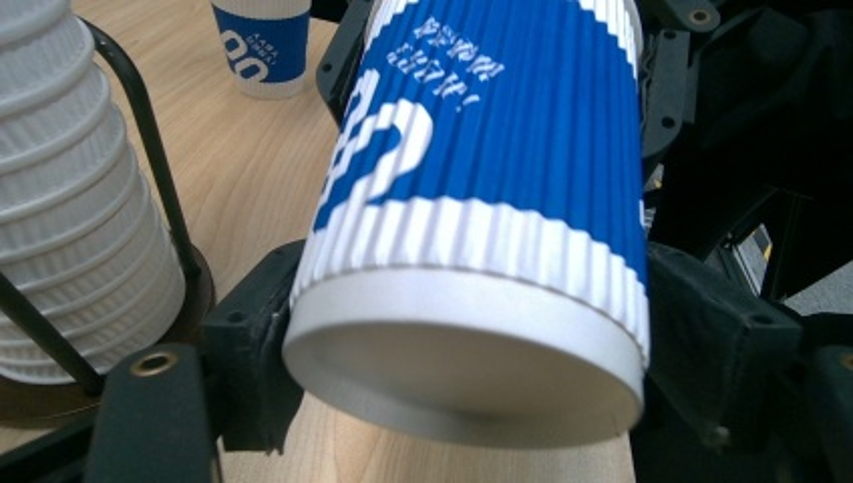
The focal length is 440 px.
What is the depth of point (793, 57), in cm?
23.4
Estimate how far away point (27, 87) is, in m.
0.11
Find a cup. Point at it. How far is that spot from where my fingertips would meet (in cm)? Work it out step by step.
Where the fingertips would meet: pixel (464, 270), depth ≈ 11.4 cm
Cup: pixel (262, 25), depth ≈ 31.7 cm
Forward = object depth - fingertip depth = 31.7 - 11.4 = 20.3 cm
Right of the fingertips ≈ -13.0 cm
Down from the fingertips ≈ -16.6 cm
Straight-line distance = √(forward² + right² + down²) = √(20.3² + (-13.0)² + (-16.6)²) = 29.3 cm
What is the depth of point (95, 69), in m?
0.14
